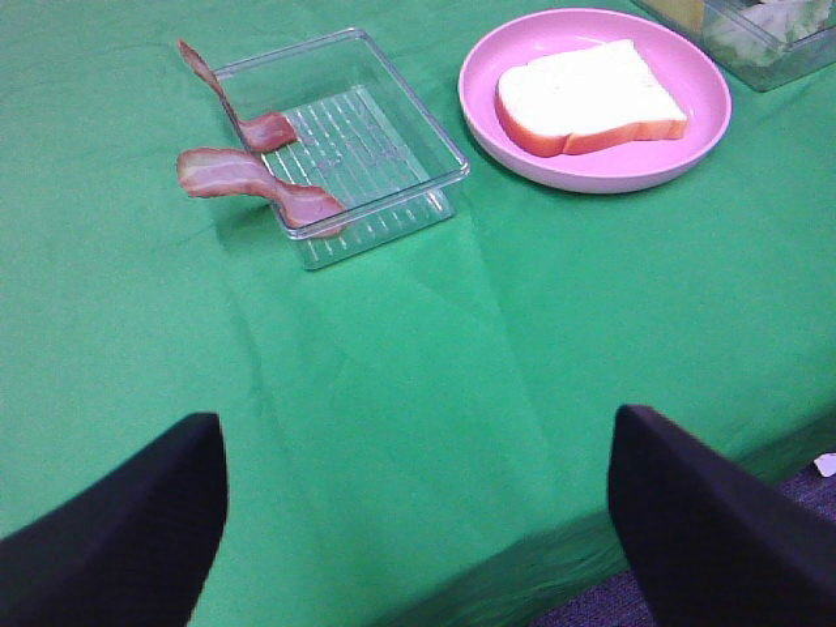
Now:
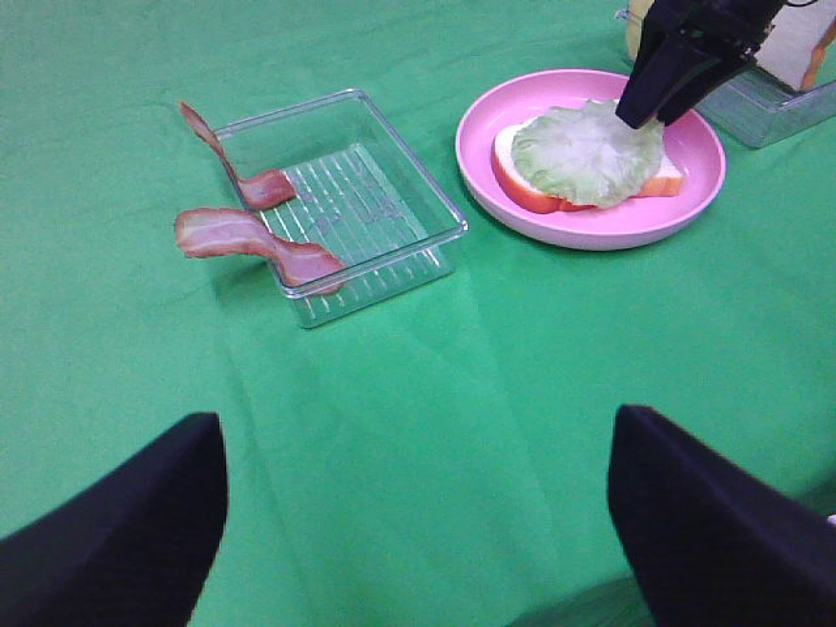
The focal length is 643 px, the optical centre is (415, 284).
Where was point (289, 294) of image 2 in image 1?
[292, 235]
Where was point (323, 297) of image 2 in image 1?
[325, 239]
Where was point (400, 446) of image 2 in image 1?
[402, 383]
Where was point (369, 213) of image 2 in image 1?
[371, 156]
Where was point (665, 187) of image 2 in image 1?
[670, 130]
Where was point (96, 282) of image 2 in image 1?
[99, 224]
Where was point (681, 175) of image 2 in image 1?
[686, 118]
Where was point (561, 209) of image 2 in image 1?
[563, 152]
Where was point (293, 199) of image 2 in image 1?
[294, 142]
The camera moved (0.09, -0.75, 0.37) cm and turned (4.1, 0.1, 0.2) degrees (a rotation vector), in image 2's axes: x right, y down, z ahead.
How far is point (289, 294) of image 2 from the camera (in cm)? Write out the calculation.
Match in image 1: (292, 235)
Lens distortion: small
Without the rotation = (292, 235) rotated by (-4.1, -0.1, -0.2) degrees = (291, 282)
Parallax in y = 282 - 294 = -12 px
Pixels from centre = 282 - 284 = -2 px
Depth = (focal length · move down - pixels from centre · move ahead) / parallax = (643 · (-0.75) - (-2) · 0.37) / (-12) = (-482.25 - (-0.74)) / (-12) = -481.51 / (-12) = 40.1 cm
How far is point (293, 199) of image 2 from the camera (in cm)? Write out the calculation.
Match in image 1: (294, 142)
Lens distortion: small
Without the rotation = (294, 142) rotated by (-4.1, -0.1, -0.2) degrees = (294, 190)
Parallax in y = 190 - 199 = -9 px, too small to triangulate
Depth by eye ≈ 52.7 cm
